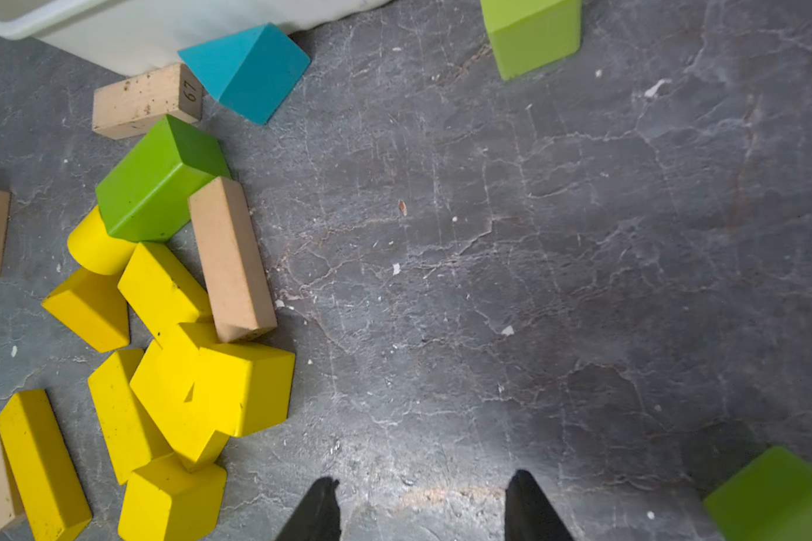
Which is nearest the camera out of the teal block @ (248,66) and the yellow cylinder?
the teal block
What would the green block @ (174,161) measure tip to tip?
68 millimeters
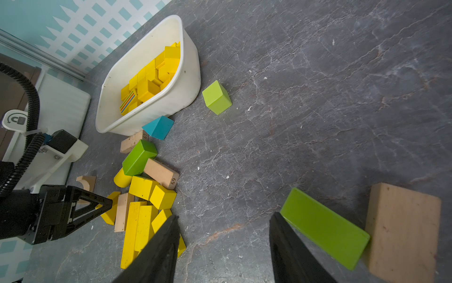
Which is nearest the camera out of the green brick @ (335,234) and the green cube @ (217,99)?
the green brick
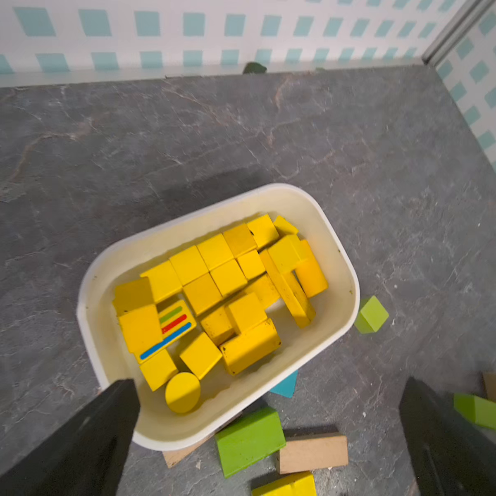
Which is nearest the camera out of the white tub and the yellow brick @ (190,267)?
the white tub
